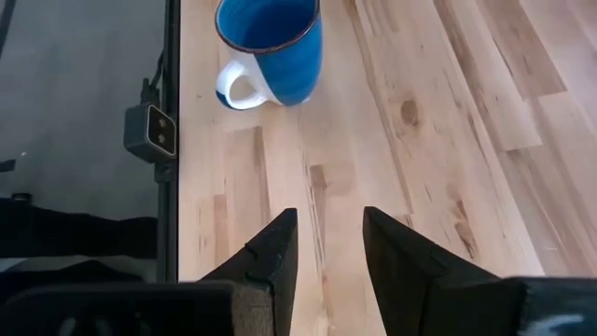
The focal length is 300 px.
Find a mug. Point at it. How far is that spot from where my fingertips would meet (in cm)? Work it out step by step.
Where the fingertips would meet: pixel (334, 221), depth ~ 10.9 cm
Mug: pixel (268, 29), depth ~ 30.0 cm
Ahead = object depth - fingertip depth = 30.0 - 10.9 = 19.1 cm
Right of the fingertips ~ -4.7 cm
Down from the fingertips ~ -15.8 cm
Distance = sqrt(ahead**2 + right**2 + down**2) = sqrt(19.1**2 + (-4.7)**2 + (-15.8)**2) = 25.2 cm
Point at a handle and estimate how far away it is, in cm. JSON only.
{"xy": [235, 70], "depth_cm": 25.6}
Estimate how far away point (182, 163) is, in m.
0.327
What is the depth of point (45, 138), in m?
1.401
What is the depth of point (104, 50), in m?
1.548
